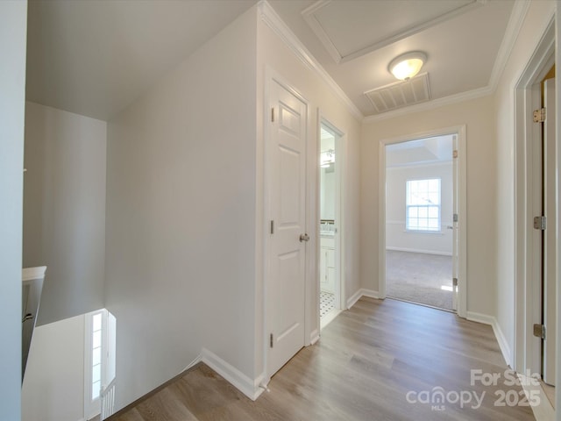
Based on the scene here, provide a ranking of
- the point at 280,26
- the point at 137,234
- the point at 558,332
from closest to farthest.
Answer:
the point at 558,332, the point at 280,26, the point at 137,234

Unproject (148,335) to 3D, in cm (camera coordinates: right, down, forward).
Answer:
(-150, 142, 247)

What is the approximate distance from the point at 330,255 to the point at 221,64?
105 inches

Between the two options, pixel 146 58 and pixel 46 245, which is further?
pixel 46 245

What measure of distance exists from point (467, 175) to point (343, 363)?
95.7 inches

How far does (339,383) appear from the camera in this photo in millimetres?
1520

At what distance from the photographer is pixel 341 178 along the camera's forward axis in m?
2.69

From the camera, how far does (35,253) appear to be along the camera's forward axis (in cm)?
275

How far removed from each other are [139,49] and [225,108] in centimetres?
106

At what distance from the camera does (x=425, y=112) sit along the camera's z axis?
2.76 meters

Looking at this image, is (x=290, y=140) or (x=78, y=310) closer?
(x=290, y=140)

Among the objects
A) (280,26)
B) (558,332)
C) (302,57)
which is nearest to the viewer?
(558,332)

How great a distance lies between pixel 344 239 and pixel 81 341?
5431 mm

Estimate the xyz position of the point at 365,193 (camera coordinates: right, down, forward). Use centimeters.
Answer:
(124, -25, 315)

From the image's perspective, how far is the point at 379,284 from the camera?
9.87ft

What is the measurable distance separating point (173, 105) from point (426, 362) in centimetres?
320

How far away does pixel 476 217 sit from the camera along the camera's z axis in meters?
2.44

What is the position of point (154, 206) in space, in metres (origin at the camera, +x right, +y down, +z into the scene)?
(-1.38, -0.04, 2.38)

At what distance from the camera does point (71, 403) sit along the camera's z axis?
419 centimetres

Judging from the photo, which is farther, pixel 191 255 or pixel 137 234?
pixel 137 234

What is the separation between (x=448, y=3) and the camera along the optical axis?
4.73 ft

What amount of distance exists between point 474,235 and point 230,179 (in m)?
2.74

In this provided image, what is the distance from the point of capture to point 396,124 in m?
2.96
